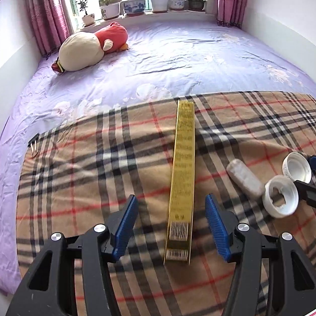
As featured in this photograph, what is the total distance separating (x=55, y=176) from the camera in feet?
0.485

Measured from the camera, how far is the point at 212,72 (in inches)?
25.65

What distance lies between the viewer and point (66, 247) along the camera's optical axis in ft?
0.207

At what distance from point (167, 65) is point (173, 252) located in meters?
0.820

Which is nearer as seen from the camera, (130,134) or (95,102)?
(130,134)

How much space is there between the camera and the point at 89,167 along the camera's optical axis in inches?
5.88

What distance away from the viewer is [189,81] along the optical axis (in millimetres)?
616

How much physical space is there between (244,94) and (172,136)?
0.140 metres

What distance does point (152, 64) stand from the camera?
72.2 centimetres

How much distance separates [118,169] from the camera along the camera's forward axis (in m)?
0.146

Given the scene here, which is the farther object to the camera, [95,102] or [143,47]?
[143,47]

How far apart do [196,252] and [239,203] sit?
5.6 centimetres

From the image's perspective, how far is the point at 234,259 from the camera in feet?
0.188

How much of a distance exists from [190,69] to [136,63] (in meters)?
0.304

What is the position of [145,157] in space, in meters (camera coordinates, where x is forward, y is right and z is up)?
(0.150, -0.012, 0.001)

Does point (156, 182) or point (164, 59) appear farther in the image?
point (164, 59)

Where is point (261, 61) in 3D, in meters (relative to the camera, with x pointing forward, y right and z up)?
(0.745, 0.702, 0.678)
